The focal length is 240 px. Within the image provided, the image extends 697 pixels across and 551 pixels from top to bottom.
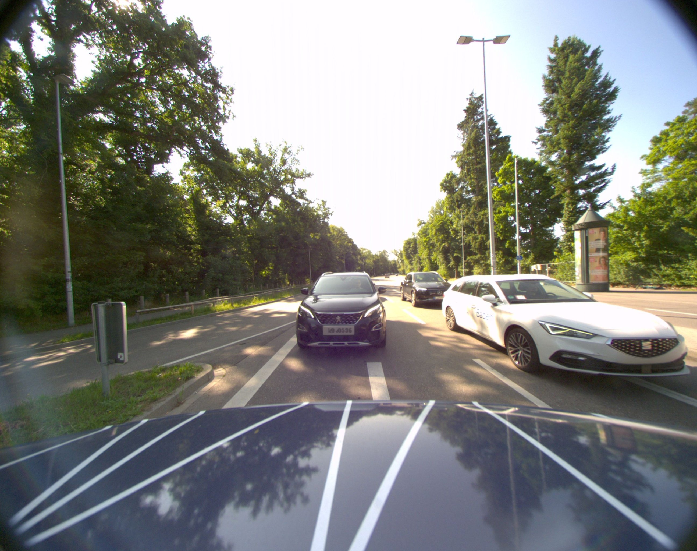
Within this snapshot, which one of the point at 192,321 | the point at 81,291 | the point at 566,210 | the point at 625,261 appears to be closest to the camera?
the point at 192,321

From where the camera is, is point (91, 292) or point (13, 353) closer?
point (13, 353)

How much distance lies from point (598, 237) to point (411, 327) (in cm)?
1587

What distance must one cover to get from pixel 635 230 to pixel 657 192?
8.29ft

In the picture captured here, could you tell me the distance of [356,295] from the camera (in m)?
6.57

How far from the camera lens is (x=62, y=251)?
11.6 meters

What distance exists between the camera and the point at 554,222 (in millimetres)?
29998

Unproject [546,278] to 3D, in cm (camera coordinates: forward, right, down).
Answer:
(2567, 2057, 2)

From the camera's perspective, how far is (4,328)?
935cm

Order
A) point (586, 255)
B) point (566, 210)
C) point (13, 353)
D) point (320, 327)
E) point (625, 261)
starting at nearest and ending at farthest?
point (320, 327) → point (13, 353) → point (586, 255) → point (625, 261) → point (566, 210)

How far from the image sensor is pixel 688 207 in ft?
48.2

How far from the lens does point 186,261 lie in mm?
20450

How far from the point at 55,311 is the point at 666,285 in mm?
32907

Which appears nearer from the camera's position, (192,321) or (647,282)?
(192,321)

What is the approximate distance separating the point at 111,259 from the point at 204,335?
967 centimetres

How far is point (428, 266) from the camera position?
6758 centimetres

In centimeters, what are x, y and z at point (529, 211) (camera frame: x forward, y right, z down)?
(2972, 2184, -810)

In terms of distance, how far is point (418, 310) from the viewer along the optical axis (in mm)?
10666

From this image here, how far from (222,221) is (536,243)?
3616 cm

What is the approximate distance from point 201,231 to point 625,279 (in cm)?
3412

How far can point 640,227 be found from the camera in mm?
15776

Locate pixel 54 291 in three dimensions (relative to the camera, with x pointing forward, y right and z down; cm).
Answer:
(1057, -1277, 57)
